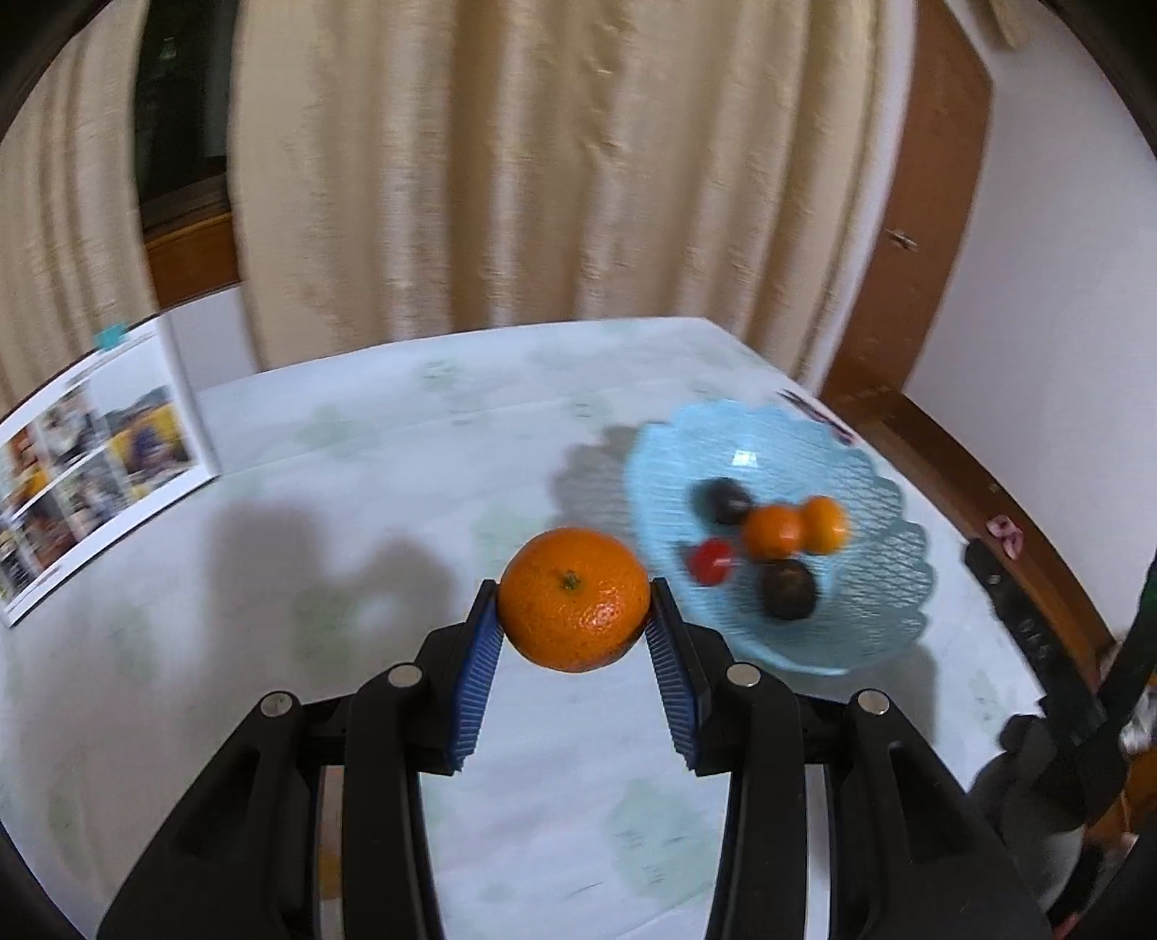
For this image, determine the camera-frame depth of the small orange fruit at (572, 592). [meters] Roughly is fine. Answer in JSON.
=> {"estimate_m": 0.10}
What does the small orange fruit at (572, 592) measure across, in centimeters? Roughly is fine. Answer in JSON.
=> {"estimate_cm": 4}
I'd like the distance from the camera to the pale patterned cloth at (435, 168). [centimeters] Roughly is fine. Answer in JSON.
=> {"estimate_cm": 50}
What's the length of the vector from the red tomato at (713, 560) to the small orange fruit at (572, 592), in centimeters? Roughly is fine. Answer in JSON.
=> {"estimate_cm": 17}
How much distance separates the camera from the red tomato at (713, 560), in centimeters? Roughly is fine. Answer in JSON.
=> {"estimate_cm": 25}
